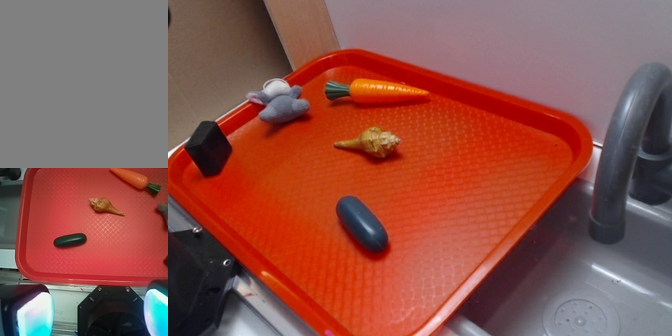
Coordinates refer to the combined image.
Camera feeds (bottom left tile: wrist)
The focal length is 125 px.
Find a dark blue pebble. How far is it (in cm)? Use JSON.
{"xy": [70, 240], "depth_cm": 26.9}
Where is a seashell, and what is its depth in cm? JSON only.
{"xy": [105, 206], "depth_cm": 26.9}
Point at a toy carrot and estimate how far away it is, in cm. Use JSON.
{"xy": [131, 177], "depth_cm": 27.9}
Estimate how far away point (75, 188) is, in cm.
29.3
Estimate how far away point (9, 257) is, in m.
0.294
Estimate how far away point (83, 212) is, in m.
0.288
